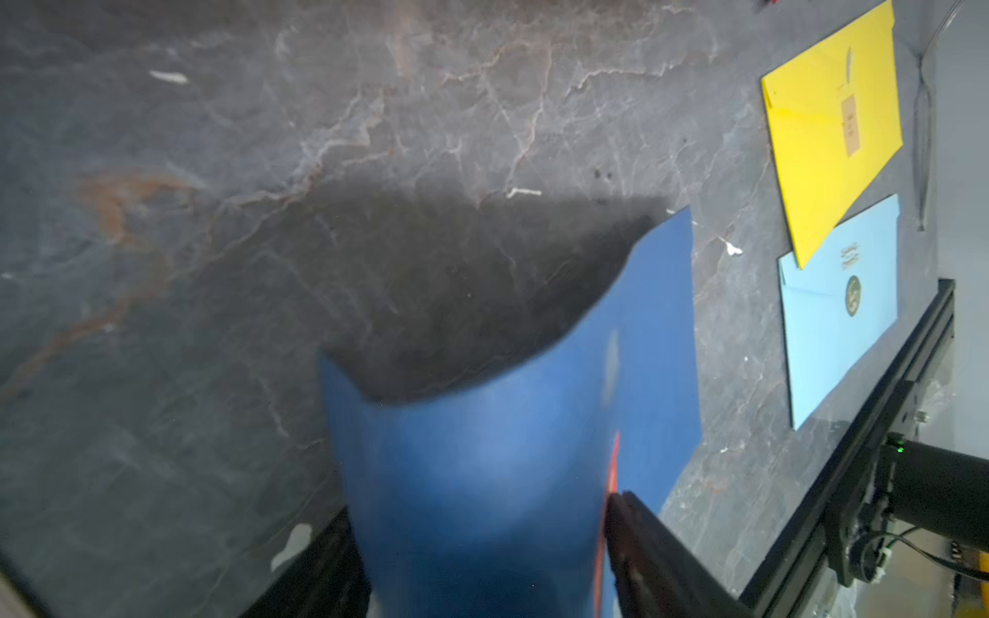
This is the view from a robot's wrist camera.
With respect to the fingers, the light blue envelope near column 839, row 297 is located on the right.
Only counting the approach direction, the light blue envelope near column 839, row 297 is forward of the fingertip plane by 18.1 centimetres.
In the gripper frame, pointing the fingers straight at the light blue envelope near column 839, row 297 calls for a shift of 27.1 centimetres to the right and 2.5 centimetres down.
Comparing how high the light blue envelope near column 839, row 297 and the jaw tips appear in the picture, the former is higher.
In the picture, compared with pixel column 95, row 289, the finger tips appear lower.
